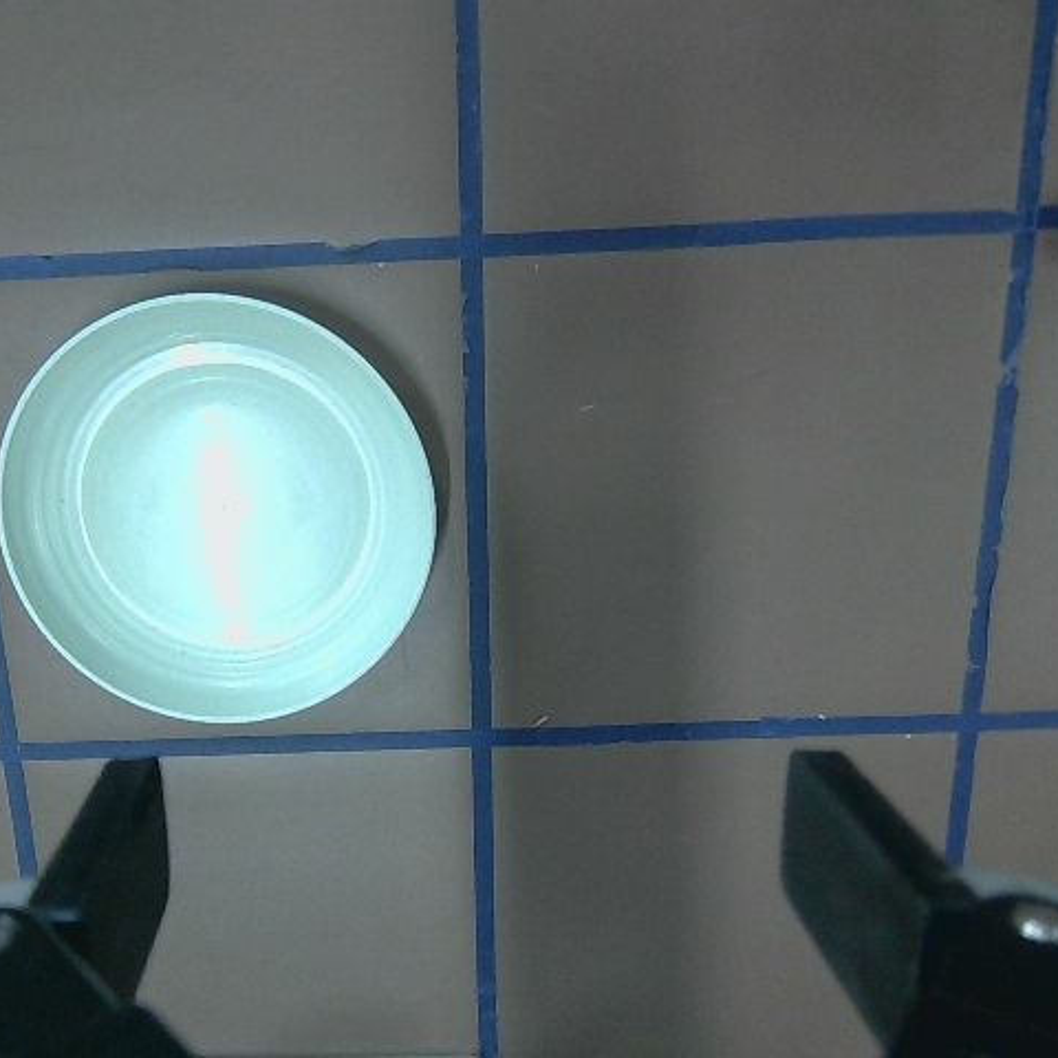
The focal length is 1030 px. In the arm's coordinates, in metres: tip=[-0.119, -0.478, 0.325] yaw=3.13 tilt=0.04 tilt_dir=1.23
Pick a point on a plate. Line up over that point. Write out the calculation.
Plate: at (217, 494)
Spot straight below the gripper: (447, 442)
Offset right in the image ≈ -0.107 m
Offset up in the image ≈ -0.022 m
Image right, in the arm's axes = (cos(yaw), sin(yaw)) = (cos(3.13), sin(3.13)) = (-1.000, 0.012)
Image up, in the arm's axes = (-sin(yaw), cos(yaw)) = (-0.012, -1.000)
Move = offset right × image right + offset up × image up = -0.107 × (-1.000, 0.012) + (-0.022) × (-0.012, -1.000) = (0.107, 0.021) m
Target = tip + move = (-0.119, -0.478) + (0.107, 0.021) = (-0.012, -0.457) m
Distance to move = √(0.107² + 0.021²) = 0.109 m
Already lined up (within 0.02 m)? 0.109 ≥ 0.02, so no
